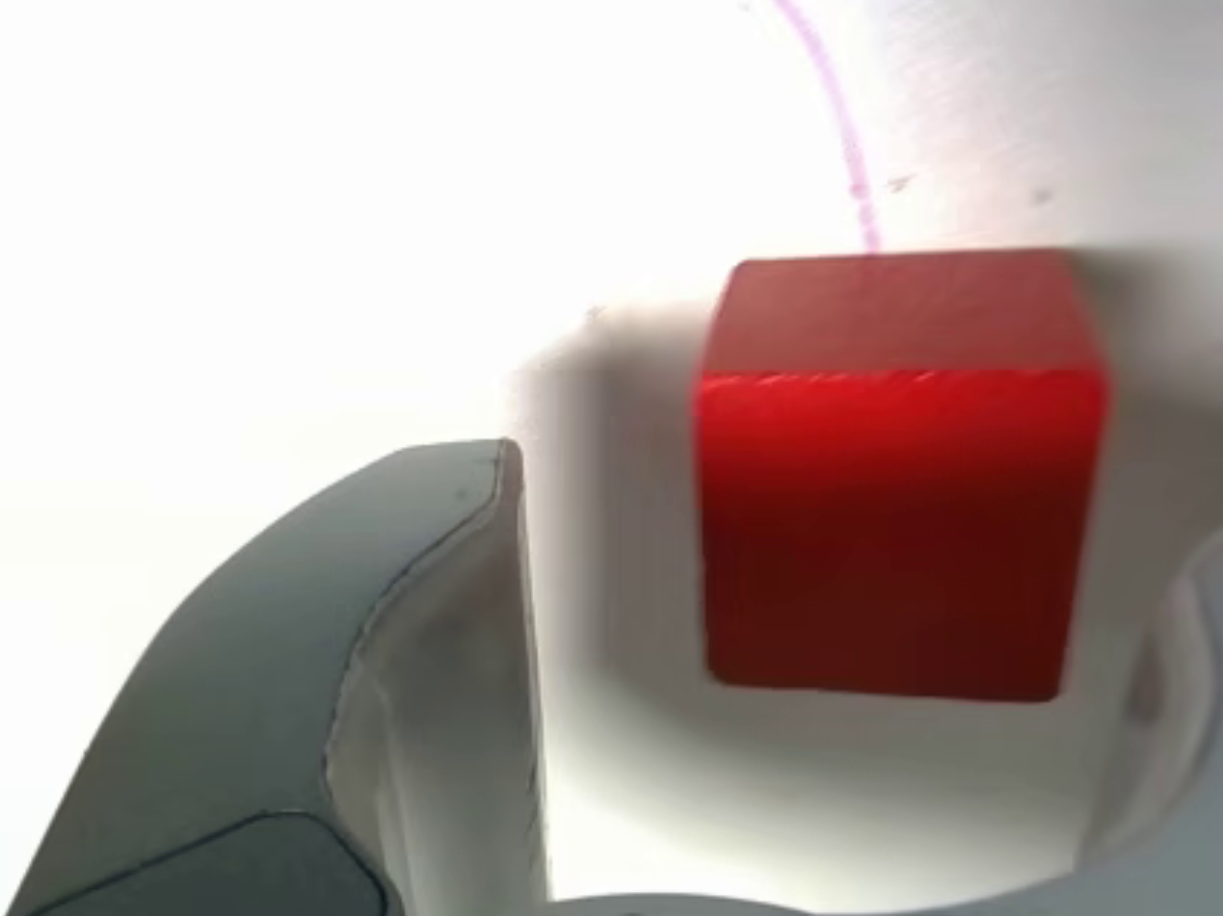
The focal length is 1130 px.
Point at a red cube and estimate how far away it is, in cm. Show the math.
Position in the image: (900, 469)
Opposite edges: (698, 476), (1097, 476)
Size in the image = 1097 - 698 = 399 px
Real size ~ 3.8 cm
Distance from the camera = focal length * real size / size in the image = 1130 * 3.8 / 399 = 10.8 cm
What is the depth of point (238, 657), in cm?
8.9
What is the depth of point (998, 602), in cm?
11.4
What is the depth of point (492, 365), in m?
0.165
